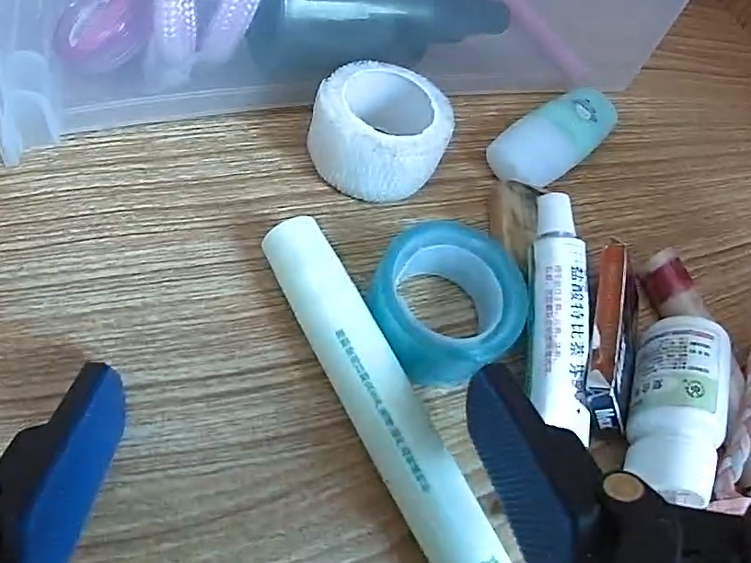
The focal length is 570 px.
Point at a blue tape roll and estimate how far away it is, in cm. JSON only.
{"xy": [452, 252], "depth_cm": 14.0}
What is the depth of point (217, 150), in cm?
16.8
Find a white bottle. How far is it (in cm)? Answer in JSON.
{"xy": [682, 364], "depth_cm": 11.7}
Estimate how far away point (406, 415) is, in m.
0.11
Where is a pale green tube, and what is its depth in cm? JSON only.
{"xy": [432, 493], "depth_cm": 10.5}
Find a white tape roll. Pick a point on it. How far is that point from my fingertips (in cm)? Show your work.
Where the fingertips would meet: at (294, 373), depth ≈ 13.1 cm
White tape roll: at (380, 144), depth ≈ 14.5 cm
Forward = object depth - fingertip depth = 14.5 - 13.1 = 1.4 cm
Right of the fingertips ≈ 2.2 cm
Down from the fingertips ≈ -5.6 cm
Straight-line distance = √(forward² + right² + down²) = √(1.4² + 2.2² + (-5.6)²) = 6.2 cm
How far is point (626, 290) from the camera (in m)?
0.14
